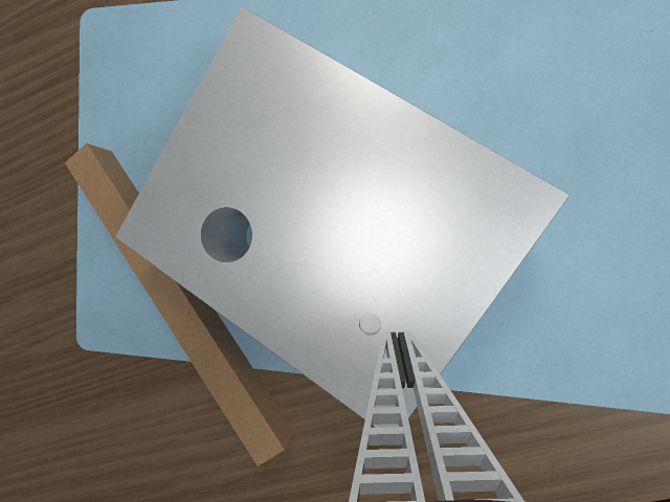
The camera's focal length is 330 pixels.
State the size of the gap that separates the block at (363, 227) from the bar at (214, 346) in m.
0.007
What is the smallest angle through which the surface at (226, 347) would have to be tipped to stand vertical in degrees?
1
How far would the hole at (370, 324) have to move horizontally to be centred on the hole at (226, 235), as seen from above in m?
0.088
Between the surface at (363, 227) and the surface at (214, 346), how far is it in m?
0.132
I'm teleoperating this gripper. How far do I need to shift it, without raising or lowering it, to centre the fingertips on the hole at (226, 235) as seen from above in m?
0.099
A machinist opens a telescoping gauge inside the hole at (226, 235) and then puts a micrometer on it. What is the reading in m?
0.029
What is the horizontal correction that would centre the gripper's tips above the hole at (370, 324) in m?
0.013
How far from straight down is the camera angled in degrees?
10
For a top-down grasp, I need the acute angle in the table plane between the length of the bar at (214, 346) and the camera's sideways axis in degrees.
55
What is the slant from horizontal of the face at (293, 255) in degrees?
0
